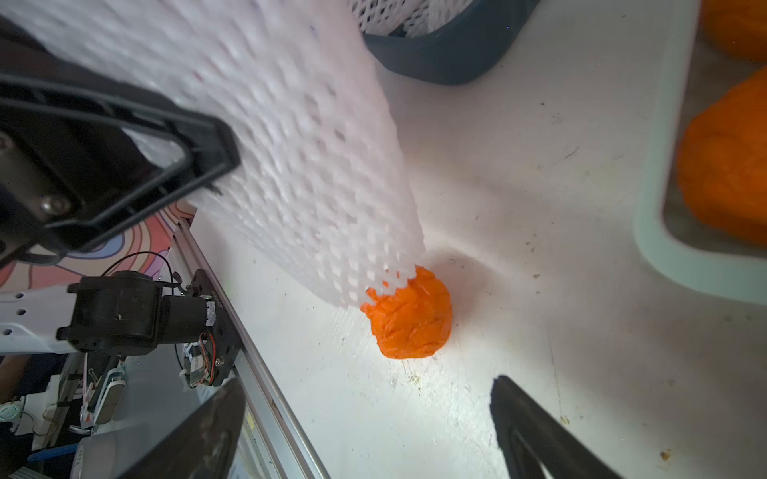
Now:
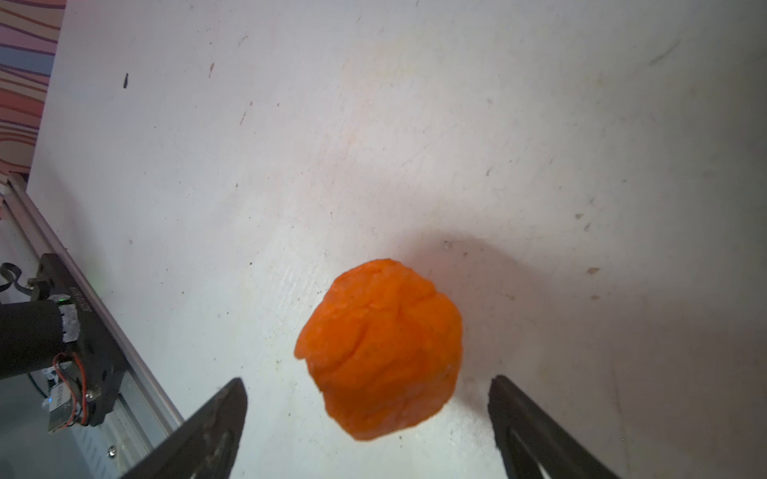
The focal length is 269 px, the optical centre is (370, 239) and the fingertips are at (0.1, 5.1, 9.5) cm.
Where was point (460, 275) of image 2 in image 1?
[460, 279]
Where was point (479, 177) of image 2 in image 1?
[471, 221]
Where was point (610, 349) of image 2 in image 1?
[547, 324]
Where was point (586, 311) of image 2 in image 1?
[532, 300]
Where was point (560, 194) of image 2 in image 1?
[516, 231]
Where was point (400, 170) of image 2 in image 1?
[428, 216]
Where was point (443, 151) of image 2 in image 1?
[451, 206]
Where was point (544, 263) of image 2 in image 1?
[508, 271]
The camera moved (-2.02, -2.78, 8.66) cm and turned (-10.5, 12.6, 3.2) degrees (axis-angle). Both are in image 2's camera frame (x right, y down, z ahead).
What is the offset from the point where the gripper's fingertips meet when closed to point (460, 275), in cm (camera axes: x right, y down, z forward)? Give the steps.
Same point in image 1: (460, 279)
Lens distortion: small
Without the rotation = (460, 279) rotated by (10.5, -12.6, -3.2) degrees = (398, 225)
Parallax in x = 398 − 460 = -62 px
Pixels from centre = 398 − 370 = 28 px
Depth = (focal length × move right − pixels from centre × move ahead) ÷ parallax = (269 × (-2.02) − 28 × 8.66) ÷ (-62) = (-543.38 − 242.48) ÷ (-62) = -785.86 ÷ (-62) = 12.7 cm
Right of the camera = (x − centre x) × depth ÷ focal length = (460 − 370) × 12.7 ÷ 269 = 4.2 cm
Down from the camera = (y − centre y) × depth ÷ focal length = (275 − 239) × 12.7 ÷ 269 = 1.7 cm
From the fingertips = (right, down, depth) − fingertips = (4.2, 1.7, 12.7) − (0.1, 5.1, 9.5) = (4.1, -3.4, 3.2) cm
Between the fingers? no
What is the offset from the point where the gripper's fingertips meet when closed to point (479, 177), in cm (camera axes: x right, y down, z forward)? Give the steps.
Same point in image 1: (471, 221)
Lens distortion: small
Without the rotation = (471, 221) rotated by (10.5, -12.6, -3.2) degrees = (407, 169)
Parallax in x = 407 − 479 = -72 px
Pixels from centre = 407 − 370 = 37 px
Depth = (focal length × move right − pixels from centre × move ahead) ÷ parallax = (269 × (-2.02) − 37 × 8.66) ÷ (-72) = (-543.38 − 320.42) ÷ (-72) = -863.8 ÷ (-72) = 12.0 cm
Right of the camera ≈ 4.9 cm
Down from the camera ≈ -2.6 cm
From the fingertips = (right, down, depth) − fingertips = (4.9, -2.6, 12.0) − (0.1, 5.1, 9.5) = (4.8, -7.7, 2.5) cm
Between the fingers? no
